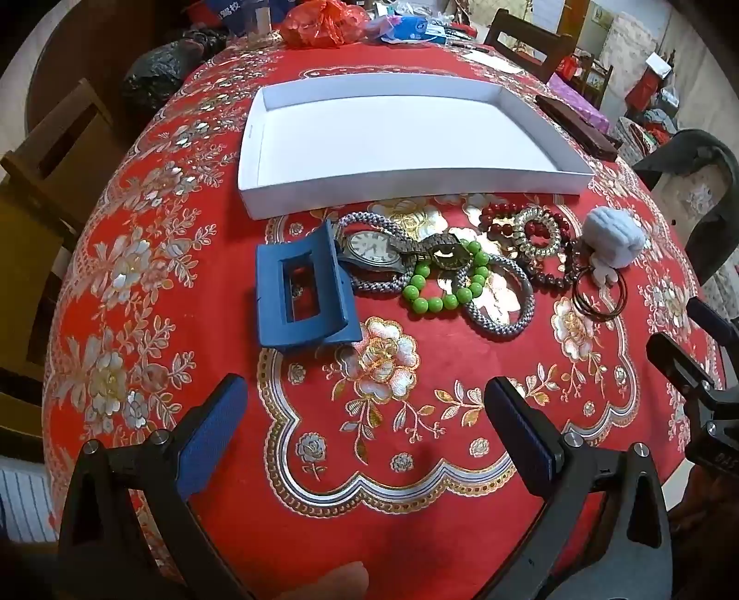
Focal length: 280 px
Q1. Which object, the point at (350, 242) or the point at (490, 121), has more distance to the camera?
A1. That would be the point at (490, 121).

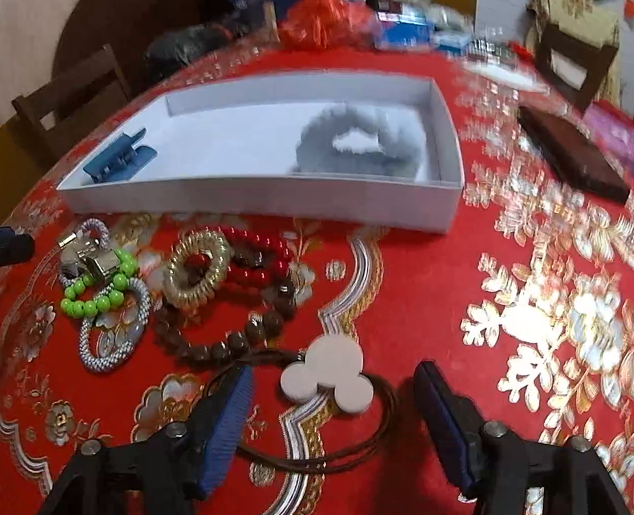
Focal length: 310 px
Q2. Which object, the point at (307, 331) or the point at (264, 104), has more distance to the camera?
A2. That would be the point at (264, 104).

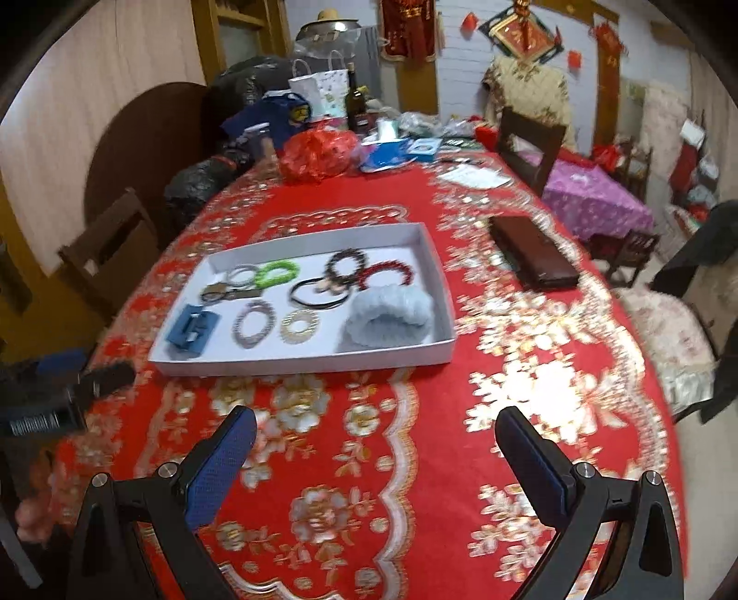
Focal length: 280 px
Q3. Which object, the point at (211, 160) or the point at (269, 232), has more distance to the camera?
A3. That would be the point at (211, 160).

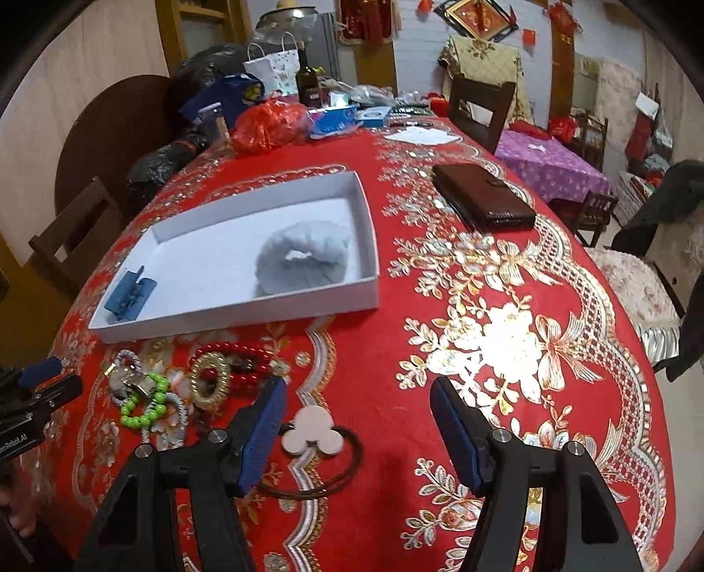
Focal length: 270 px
Q4. Which object, the point at (241, 335) or the point at (366, 177), has more distance to the camera?
A4. That would be the point at (366, 177).

